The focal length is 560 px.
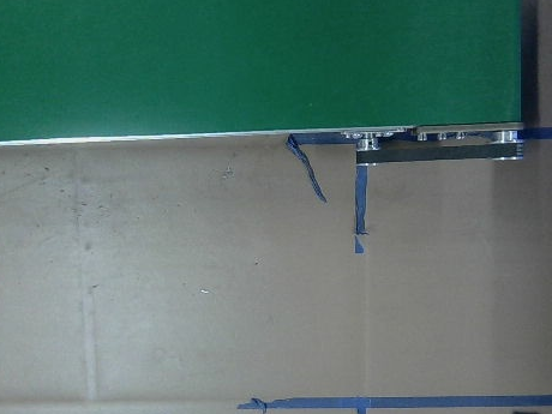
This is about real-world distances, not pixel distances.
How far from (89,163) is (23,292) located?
13.3 centimetres

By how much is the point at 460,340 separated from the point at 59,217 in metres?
0.375

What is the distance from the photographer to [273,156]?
49.1 cm

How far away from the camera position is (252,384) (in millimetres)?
506

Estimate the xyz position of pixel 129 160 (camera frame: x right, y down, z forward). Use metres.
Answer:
(-0.129, -0.041, 0.499)

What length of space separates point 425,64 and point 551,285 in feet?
0.763

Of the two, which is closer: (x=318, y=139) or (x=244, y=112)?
(x=244, y=112)

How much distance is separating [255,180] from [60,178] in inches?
6.79

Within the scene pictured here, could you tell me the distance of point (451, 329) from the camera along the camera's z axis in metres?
0.492

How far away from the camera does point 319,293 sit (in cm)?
49.7

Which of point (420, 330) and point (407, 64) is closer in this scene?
point (407, 64)

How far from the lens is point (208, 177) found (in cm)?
49.6

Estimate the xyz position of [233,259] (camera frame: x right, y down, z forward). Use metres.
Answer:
(-0.038, 0.047, 0.500)

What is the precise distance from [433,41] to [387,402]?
1.027 feet

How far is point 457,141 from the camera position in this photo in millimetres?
416

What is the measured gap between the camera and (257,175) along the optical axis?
49.3cm

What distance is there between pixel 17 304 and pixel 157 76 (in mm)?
255

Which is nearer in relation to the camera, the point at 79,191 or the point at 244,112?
the point at 244,112

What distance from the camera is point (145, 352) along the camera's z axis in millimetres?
510

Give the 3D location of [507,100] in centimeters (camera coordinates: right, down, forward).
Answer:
(16.9, -7.8, 40.6)

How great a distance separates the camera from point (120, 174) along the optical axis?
0.500m
